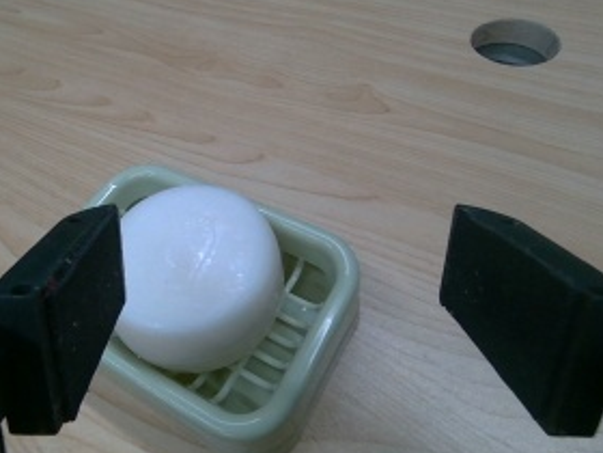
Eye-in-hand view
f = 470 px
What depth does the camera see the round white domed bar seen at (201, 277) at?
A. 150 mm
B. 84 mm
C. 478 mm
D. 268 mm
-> A
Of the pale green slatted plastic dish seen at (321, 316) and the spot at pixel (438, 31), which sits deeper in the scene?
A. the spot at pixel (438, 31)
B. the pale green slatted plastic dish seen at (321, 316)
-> A
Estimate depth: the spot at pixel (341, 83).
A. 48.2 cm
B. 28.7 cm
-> B
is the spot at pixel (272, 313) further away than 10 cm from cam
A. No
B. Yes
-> B
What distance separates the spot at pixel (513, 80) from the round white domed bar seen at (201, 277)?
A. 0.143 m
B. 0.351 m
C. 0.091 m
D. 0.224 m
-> D
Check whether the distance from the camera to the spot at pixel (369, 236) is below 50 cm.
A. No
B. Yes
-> B
